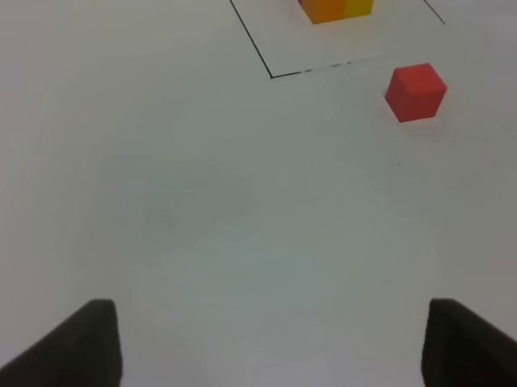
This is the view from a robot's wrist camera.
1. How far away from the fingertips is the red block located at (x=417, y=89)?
16 inches
